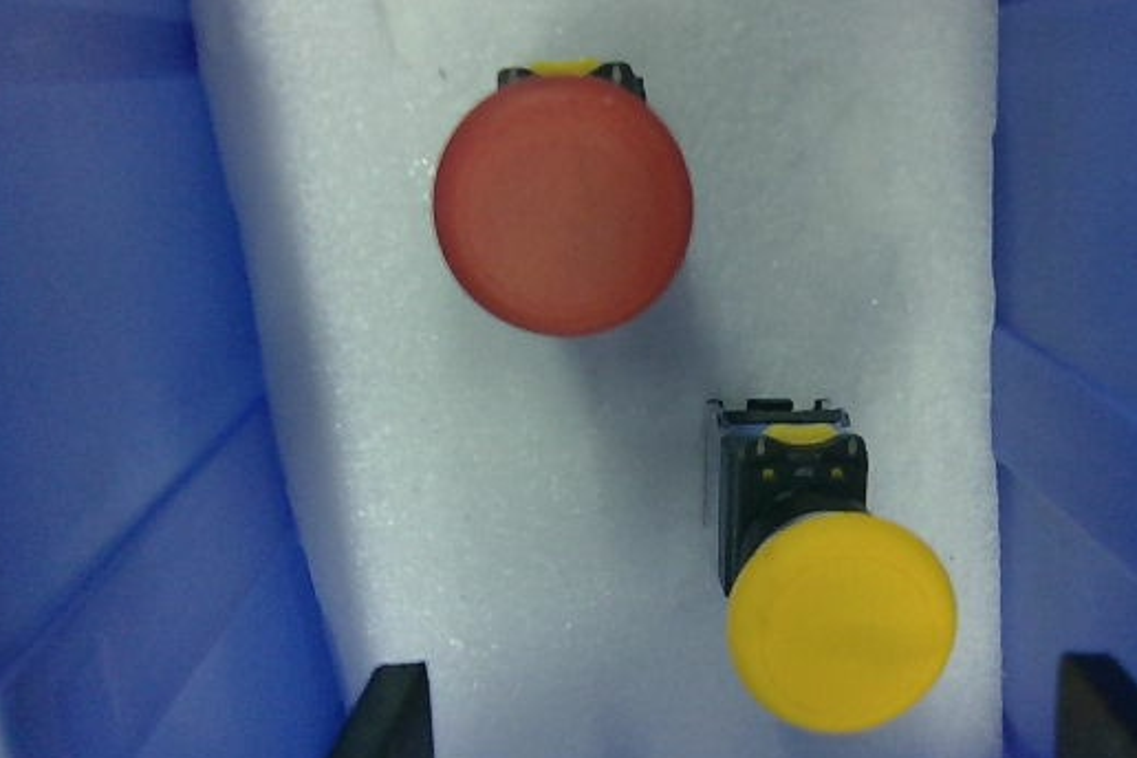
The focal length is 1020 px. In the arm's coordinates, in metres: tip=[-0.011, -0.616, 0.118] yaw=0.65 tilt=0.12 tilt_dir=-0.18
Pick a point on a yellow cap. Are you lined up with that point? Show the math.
Yellow cap: at (842, 615)
Where the gripper would land: (727, 654)
Gap right in the picture ≈ 0.018 m
Gap up in the picture ≈ 0.007 m
Picture right, in the arm's axes = (cos(yaw), sin(yaw)) = (cos(0.65), sin(0.65)) = (0.796, 0.605)
Picture up, in the arm's axes = (-sin(yaw), cos(yaw)) = (-0.605, 0.796)
Move = gap right × picture right + gap up × picture up = 0.018 × (0.796, 0.605) + 0.007 × (-0.605, 0.796) = (0.010, 0.016) m
Goal = tip + move = (-0.011, -0.616) + (0.010, 0.016) = (-0.001, -0.600) m
Length of the move = √(0.010² + 0.016²) = 0.019 m
Lined up (within 0.02 m)? 0.019 < 0.02, so yes
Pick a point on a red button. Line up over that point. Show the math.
Red button: at (565, 197)
Where the gripper would land: (727, 654)
Gap right in the picture ≈ -0.023 m
Gap up in the picture ≈ 0.077 m
Picture right, in the arm's axes = (cos(yaw), sin(yaw)) = (cos(0.65), sin(0.65)) = (0.796, 0.605)
Picture up, in the arm's axes = (-sin(yaw), cos(yaw)) = (-0.605, 0.796)
Move = gap right × picture right + gap up × picture up = -0.023 × (0.796, 0.605) + 0.077 × (-0.605, 0.796) = (-0.065, 0.047) m
Goal = tip + move = (-0.011, -0.616) + (-0.065, 0.047) = (-0.076, -0.569) m
Length of the move = √((-0.065)² + 0.047²) = 0.080 m
Lined up already (within 0.02 m)? 0.080 ≥ 0.02, so no
